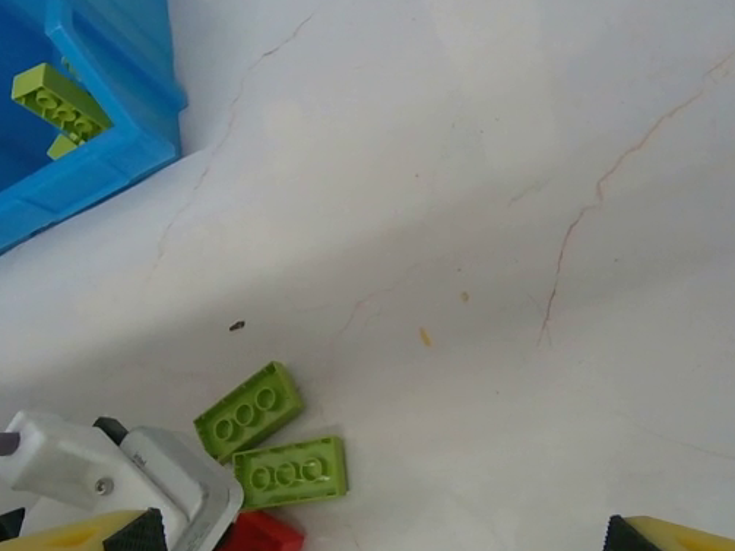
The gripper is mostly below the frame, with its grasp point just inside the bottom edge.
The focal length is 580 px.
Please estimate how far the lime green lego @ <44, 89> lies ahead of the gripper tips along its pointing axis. 36.4 centimeters
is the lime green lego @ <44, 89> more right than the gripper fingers no
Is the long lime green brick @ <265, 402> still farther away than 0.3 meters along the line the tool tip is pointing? no
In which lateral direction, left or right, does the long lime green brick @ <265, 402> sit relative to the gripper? left
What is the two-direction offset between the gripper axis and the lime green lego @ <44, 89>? 23.9 centimeters to the left, 4.8 centimeters up
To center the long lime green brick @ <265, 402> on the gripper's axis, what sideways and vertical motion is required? 6.7 centimeters to the left, 10.7 centimeters down
